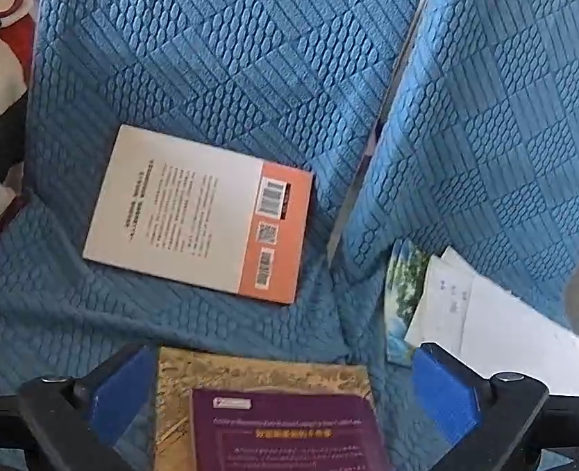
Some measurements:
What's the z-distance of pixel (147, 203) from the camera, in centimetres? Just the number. 50.9
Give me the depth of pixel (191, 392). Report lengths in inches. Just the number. 15.4
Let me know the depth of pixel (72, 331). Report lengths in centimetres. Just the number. 41.7
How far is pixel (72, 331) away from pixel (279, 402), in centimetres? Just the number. 18.6
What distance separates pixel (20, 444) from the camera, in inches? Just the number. 3.2
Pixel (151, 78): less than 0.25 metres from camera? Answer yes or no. no
